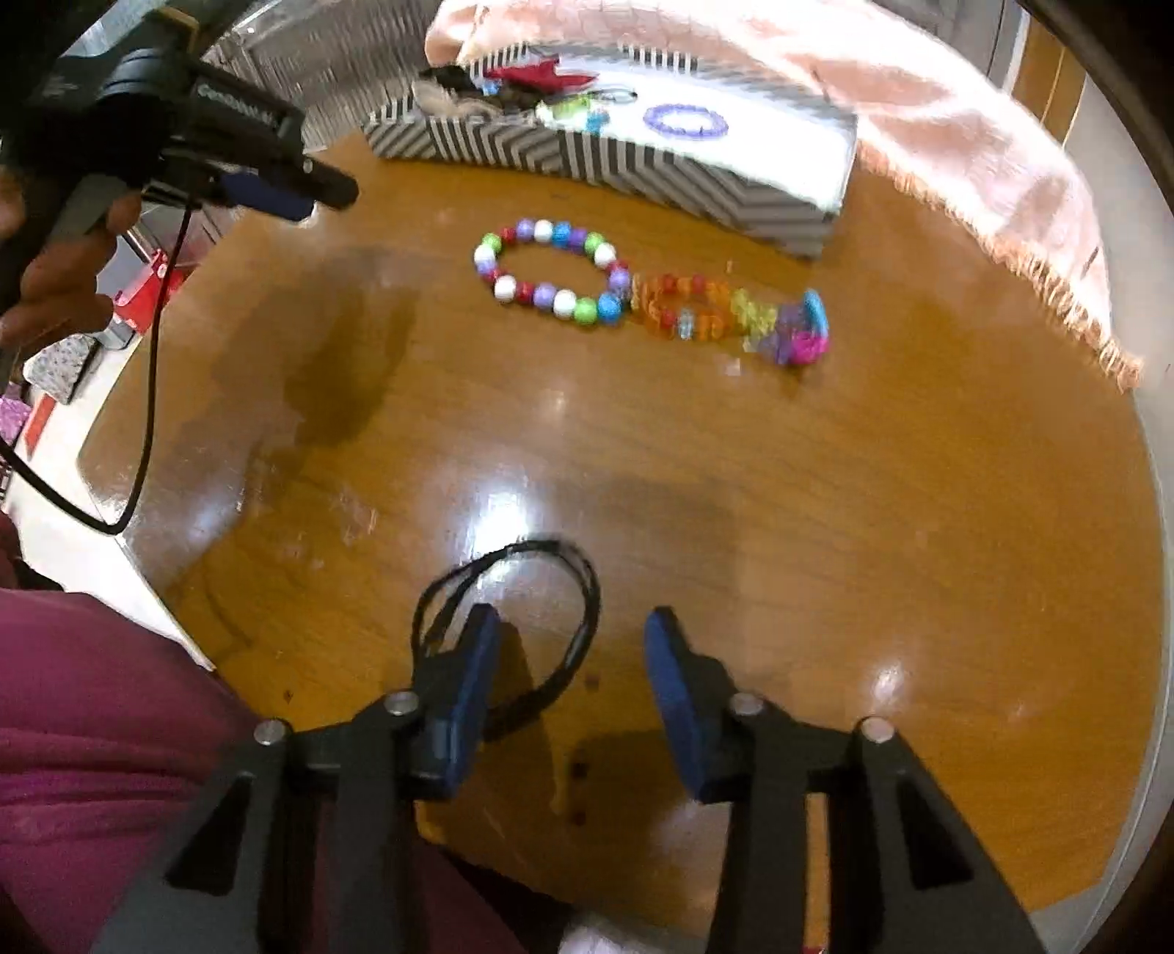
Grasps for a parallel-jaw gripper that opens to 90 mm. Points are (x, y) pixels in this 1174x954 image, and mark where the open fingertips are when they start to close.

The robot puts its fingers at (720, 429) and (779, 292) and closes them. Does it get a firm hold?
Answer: No

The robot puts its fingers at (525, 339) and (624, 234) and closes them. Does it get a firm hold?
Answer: Yes

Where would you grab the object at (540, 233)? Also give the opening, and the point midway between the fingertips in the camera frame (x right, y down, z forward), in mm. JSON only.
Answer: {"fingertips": [[567, 344], [619, 236]], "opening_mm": 74, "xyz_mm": [12, -93, 175]}

